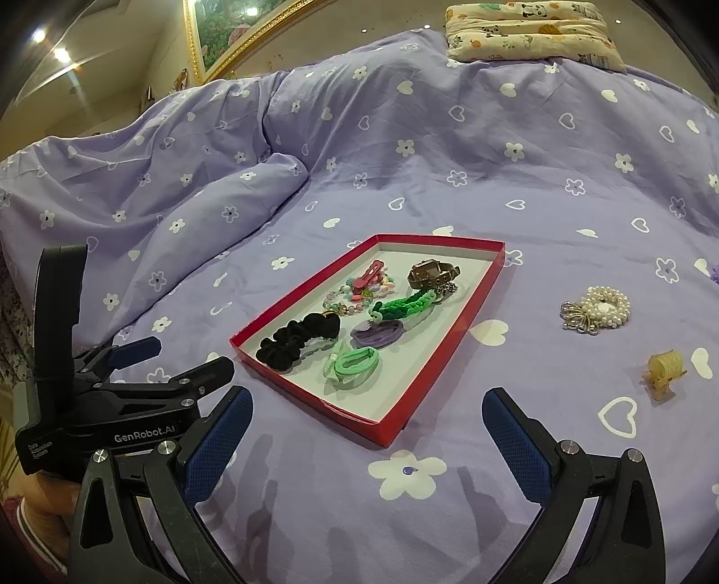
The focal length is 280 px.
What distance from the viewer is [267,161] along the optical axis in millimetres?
764

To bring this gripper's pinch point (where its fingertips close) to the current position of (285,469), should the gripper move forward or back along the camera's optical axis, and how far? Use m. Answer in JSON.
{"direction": "forward", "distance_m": 0.027}

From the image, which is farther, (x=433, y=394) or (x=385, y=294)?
(x=385, y=294)

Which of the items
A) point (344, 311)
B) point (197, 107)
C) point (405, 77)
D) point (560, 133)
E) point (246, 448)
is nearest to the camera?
point (246, 448)

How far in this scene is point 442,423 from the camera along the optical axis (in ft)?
0.551

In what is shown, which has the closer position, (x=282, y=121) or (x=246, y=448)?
(x=246, y=448)

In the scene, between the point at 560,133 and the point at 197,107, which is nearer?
the point at 560,133

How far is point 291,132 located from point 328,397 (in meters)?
0.823

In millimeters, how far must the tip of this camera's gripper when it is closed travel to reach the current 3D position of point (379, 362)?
108

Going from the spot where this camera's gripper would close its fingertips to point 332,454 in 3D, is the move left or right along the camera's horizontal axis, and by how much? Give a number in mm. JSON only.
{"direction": "left", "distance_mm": 22}

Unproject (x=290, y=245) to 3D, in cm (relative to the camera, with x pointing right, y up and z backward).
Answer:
(-15.1, 12.8, -53.7)

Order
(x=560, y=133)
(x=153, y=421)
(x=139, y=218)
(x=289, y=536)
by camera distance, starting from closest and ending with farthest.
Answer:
(x=153, y=421)
(x=289, y=536)
(x=560, y=133)
(x=139, y=218)

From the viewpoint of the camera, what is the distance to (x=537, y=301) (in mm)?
247

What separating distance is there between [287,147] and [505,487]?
95.3cm

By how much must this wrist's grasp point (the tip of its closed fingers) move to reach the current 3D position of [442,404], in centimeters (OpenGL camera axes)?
(5.3, -3.1, -5.2)

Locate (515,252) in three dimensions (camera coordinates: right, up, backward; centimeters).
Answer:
(20.4, 7.6, -33.3)

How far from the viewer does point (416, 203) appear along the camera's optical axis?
1.659ft

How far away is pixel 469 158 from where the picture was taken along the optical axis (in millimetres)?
477

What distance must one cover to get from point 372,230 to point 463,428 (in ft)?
1.343

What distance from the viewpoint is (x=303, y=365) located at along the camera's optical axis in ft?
0.844

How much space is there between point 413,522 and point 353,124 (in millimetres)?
747

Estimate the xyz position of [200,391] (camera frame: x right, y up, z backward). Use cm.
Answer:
(-9.7, -4.8, -13.7)

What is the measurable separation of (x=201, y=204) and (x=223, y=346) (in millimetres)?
479

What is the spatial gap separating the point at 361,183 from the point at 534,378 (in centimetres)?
57.9

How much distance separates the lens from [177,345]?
1.124ft

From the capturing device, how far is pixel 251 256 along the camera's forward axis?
0.545 m

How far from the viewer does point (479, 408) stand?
0.170 meters
